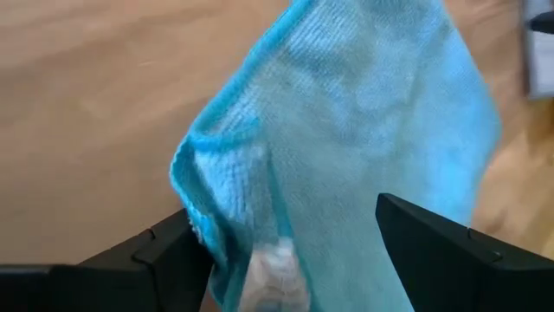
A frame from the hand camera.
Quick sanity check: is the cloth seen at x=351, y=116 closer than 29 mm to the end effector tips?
no
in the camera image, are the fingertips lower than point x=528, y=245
no
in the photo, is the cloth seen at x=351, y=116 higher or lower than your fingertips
higher
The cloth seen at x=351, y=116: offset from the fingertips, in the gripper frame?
24 mm right, then 29 mm up, then 36 mm forward
